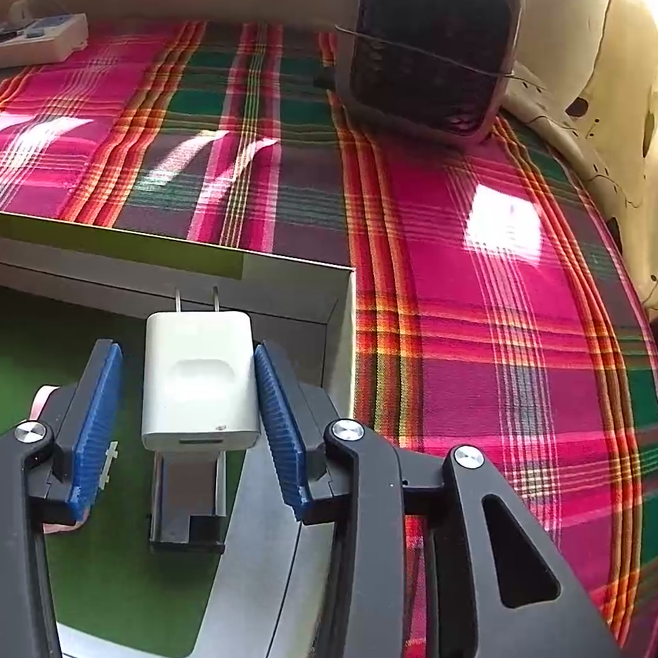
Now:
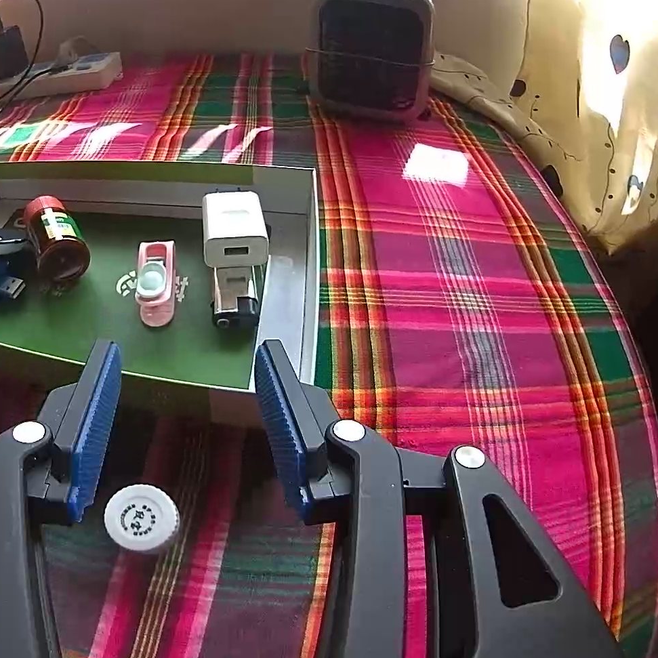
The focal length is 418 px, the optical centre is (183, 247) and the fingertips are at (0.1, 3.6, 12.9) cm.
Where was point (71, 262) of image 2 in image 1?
out of view
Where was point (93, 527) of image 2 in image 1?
out of view
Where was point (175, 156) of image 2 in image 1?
[130, 183]
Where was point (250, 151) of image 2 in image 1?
[244, 182]
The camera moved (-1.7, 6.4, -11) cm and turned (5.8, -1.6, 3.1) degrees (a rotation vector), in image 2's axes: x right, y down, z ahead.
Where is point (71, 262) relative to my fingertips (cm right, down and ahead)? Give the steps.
In image 1: out of view, so can't triangulate
Depth ≈ 23.2 cm
Right of the camera ≈ -6.4 cm
Down from the camera ≈ 0.9 cm
From the fingertips = (right, down, depth) − fingertips = (-6.4, 0.9, 23.2) − (0.1, 3.6, 12.9) = (-6.5, -2.7, 10.3) cm
Would closing now pinch that exact spot? no
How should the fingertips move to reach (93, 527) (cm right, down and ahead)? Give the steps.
In image 1: out of view, so can't triangulate
Depth ≈ 13.9 cm
Right of the camera ≈ -3.7 cm
Down from the camera ≈ 11.4 cm
From the fingertips = (right, down, depth) − fingertips = (-3.7, 11.4, 13.9) − (0.1, 3.6, 12.9) = (-3.8, 7.8, 1.0) cm
Would closing now pinch that exact spot? no
